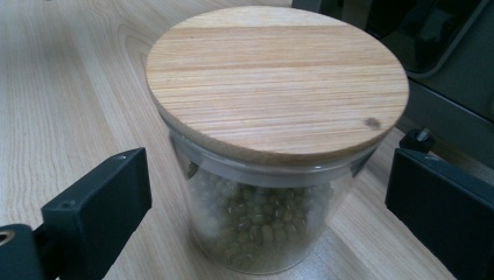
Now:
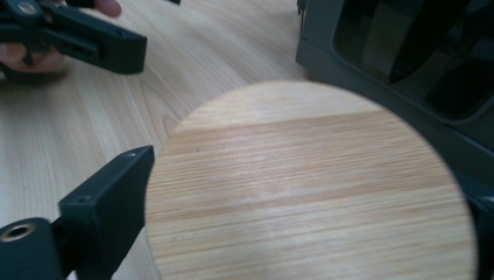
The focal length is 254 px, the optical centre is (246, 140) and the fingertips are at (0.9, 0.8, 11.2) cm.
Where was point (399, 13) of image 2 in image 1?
out of view
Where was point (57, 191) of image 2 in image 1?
[56, 138]
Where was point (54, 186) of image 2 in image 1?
[53, 133]
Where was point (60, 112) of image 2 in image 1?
[61, 75]
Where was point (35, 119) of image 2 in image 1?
[37, 80]
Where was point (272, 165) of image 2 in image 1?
[253, 47]
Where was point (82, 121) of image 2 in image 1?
[82, 83]
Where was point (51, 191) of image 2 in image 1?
[50, 138]
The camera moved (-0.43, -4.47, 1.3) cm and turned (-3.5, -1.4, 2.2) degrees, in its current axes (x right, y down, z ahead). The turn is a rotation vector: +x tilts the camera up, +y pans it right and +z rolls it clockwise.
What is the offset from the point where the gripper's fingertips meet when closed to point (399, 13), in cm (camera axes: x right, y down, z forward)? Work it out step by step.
Match in image 1: out of view, so can't triangulate
Depth ~ 12.3 cm
Right of the camera = (x - centre x) * depth / focal length = (399 - 246) * 12.3 / 254 = 7.4 cm
Down from the camera = (y - centre y) * depth / focal length = (13 - 140) * 12.3 / 254 = -6.2 cm
Offset = (right, down, depth) - fingertips = (7.4, -6.2, 12.3) - (0.9, 0.8, 11.2) = (6.5, -7.0, 1.1) cm
If I closed now, would that point be between the fingertips? no
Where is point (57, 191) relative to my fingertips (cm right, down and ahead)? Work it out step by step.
Match in image 1: (56, 138)
Lens distortion: small
Without the rotation = (56, 138) rotated by (3.5, 1.4, -2.2) degrees = (65, 130)
Shift in y = 130 - 191 = -61 px
Pixels from centre = 130 - 140 = -10 px
Depth = (focal length * move down - pixels from centre * move ahead) / shift = (254 * (-4.47) - (-10) * 1.3) / (-61) = (-1135.38 - (-13)) / (-61) = -1122.38 / (-61) = 18.4 cm
Right of the camera ~ -13.8 cm
Down from the camera ~ 3.8 cm
Offset = (right, down, depth) - fingertips = (-13.8, 3.8, 18.4) - (0.9, 0.8, 11.2) = (-14.7, 3.0, 7.2) cm
If I closed now, would that point be between the fingertips? no
